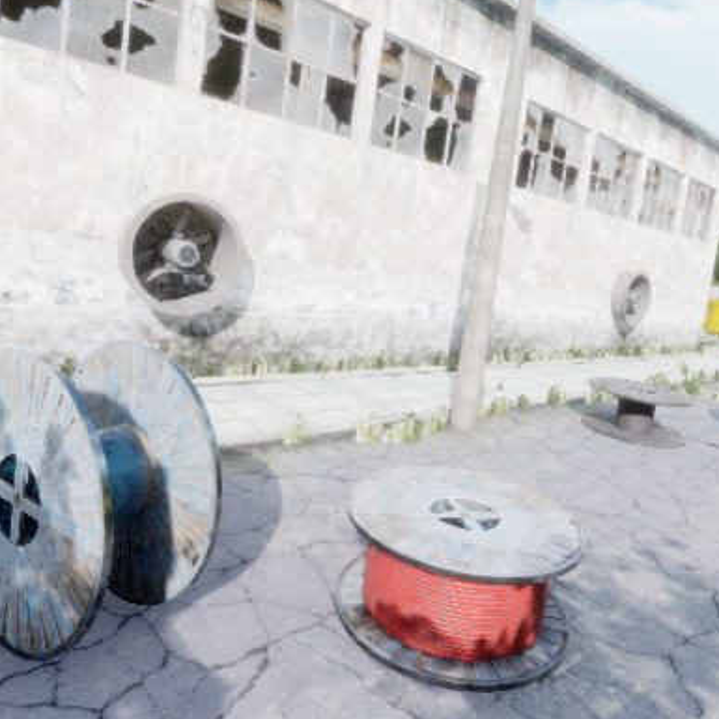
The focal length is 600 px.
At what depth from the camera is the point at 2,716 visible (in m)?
4.06

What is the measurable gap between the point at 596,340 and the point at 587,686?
1930cm

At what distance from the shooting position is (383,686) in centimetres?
454

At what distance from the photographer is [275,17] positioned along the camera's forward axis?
14.5m

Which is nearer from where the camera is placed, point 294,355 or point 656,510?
point 656,510

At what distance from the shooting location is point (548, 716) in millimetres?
4379

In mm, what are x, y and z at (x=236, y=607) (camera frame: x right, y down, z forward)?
(-988, 2016, 5281)

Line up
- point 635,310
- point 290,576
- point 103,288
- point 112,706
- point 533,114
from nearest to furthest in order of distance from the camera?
point 112,706, point 290,576, point 103,288, point 635,310, point 533,114

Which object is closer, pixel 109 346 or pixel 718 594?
pixel 109 346

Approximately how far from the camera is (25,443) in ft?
14.2

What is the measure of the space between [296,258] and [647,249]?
16.8m

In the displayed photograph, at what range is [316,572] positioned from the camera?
5.91 metres

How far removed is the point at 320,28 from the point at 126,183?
7912 millimetres

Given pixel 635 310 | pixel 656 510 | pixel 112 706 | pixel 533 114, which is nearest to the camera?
pixel 112 706

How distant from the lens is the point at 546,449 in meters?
10.4

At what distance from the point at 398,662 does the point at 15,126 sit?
945 cm

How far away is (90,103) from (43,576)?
27.6ft

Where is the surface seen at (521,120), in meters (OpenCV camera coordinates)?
(4.82, -7.11, 16.72)

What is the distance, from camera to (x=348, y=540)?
656 cm

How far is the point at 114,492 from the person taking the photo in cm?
463

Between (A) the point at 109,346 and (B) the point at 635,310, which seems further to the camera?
(B) the point at 635,310

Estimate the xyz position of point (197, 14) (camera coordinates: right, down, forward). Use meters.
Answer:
(-2.93, -6.30, 10.62)

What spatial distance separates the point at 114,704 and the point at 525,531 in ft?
10.5
